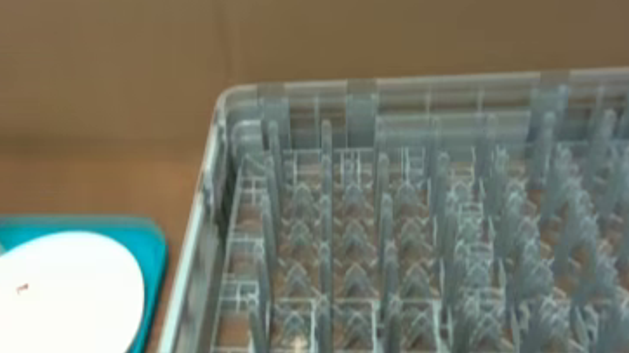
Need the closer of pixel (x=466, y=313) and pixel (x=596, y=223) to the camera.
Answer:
pixel (x=466, y=313)
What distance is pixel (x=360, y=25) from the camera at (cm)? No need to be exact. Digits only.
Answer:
59
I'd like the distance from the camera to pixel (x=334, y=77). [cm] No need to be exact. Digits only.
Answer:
63
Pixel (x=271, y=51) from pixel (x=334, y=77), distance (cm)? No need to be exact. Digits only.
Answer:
7
